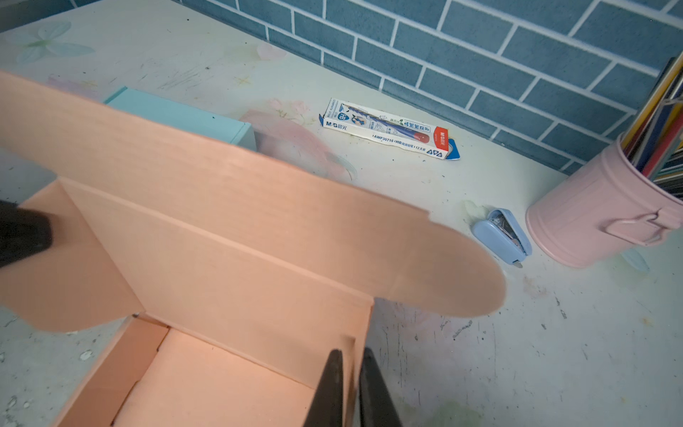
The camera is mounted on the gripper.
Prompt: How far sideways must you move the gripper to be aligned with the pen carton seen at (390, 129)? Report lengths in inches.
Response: right: 2.6

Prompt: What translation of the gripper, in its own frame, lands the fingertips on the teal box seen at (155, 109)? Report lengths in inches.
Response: left: 8.3; up: 2.9; forward: 9.1

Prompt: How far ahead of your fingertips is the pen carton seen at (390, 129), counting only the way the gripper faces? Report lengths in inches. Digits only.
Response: 12.1

